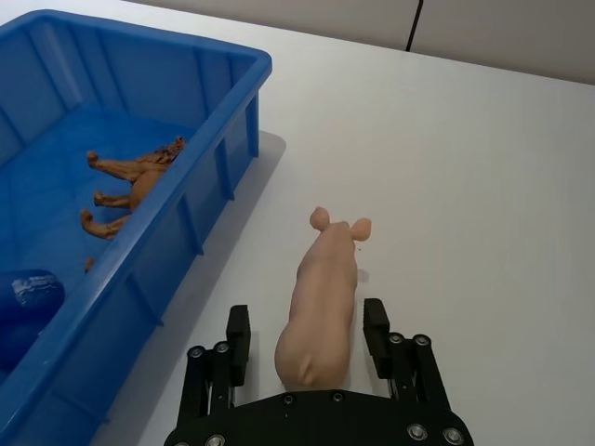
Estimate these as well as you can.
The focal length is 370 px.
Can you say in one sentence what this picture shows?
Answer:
My black gripper is positioned around a pink toy pig on a white surface, next to a blue plastic bin with other items inside.
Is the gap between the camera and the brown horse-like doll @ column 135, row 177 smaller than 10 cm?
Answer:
No
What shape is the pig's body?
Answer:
It is long and rounded, wider at the rear end.
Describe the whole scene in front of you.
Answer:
A pink pig figure sits on a white surface between the two black fingers of my gripper. To the left is a blue plastic bin holding a brown animal figure lying on its side and a dark blue object that is partly out of view. The rest of the surface to the right is empty, with a pale wall behind it and a thin dark line running down the wall.
